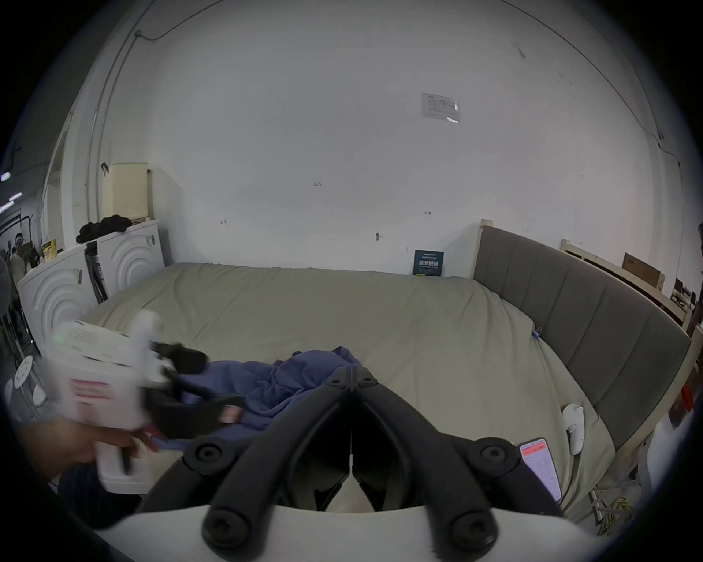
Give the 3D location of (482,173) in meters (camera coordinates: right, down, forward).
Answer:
(0.757, -0.622, 0.946)

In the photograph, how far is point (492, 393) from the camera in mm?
365

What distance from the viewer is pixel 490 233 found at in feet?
2.956

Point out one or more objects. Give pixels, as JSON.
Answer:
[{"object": "headboard", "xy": [577, 314]}]

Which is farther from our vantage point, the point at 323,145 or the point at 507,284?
the point at 323,145

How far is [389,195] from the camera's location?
1.056 m

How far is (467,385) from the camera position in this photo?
40.2cm

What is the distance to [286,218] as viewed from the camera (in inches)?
44.76

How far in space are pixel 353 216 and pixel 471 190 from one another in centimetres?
70.5

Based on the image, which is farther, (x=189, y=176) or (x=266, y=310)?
(x=189, y=176)

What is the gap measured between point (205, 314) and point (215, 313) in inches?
1.69

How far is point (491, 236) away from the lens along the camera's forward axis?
0.892 m

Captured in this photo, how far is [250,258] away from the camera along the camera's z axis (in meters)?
1.242

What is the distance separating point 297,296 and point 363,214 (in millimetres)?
594

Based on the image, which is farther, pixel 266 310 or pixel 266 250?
pixel 266 250

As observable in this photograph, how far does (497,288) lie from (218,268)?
1.500m

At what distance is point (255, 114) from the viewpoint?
898 millimetres

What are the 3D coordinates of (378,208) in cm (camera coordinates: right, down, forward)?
(14.4, -39.8, 108.6)
